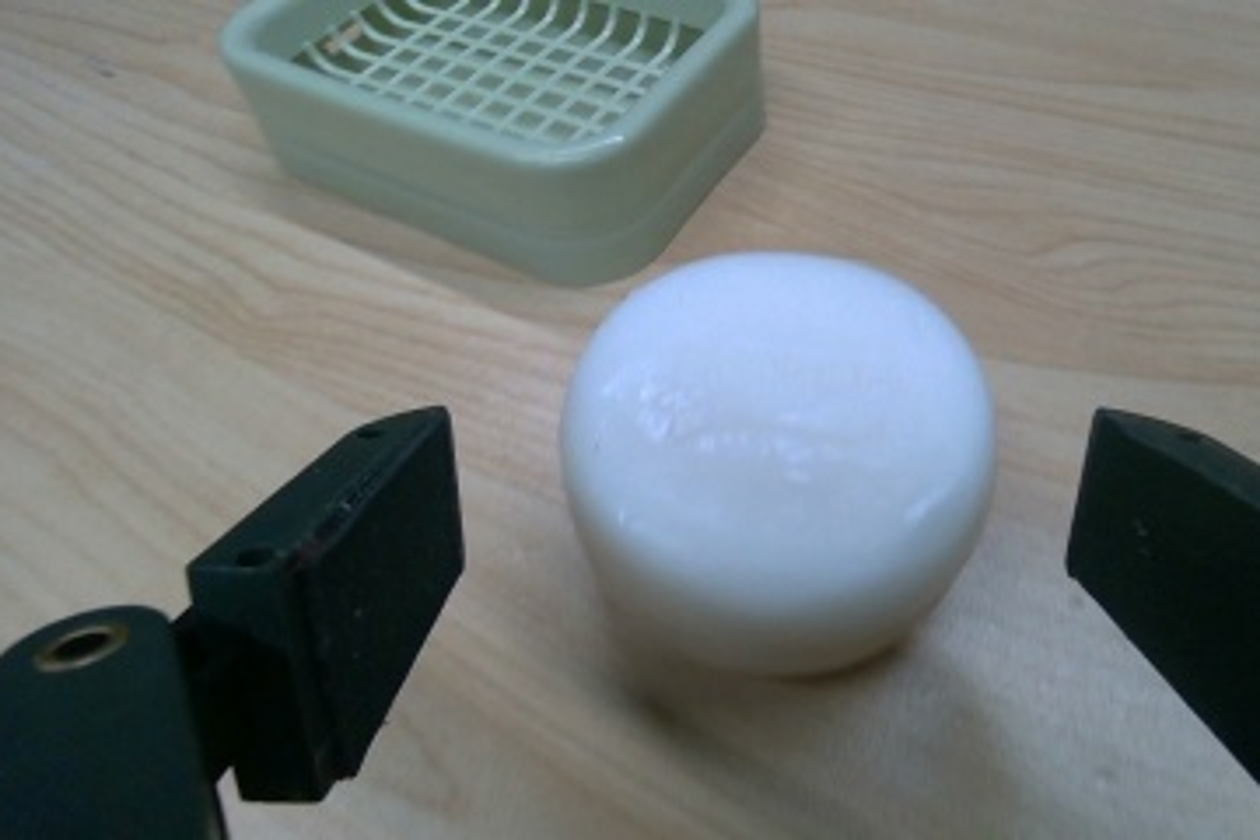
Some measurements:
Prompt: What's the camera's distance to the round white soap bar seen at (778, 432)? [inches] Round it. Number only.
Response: 4

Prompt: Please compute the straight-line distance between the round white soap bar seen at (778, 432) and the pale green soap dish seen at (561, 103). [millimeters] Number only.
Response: 125

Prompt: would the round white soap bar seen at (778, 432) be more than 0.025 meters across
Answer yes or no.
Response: yes

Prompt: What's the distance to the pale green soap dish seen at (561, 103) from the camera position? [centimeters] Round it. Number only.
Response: 19

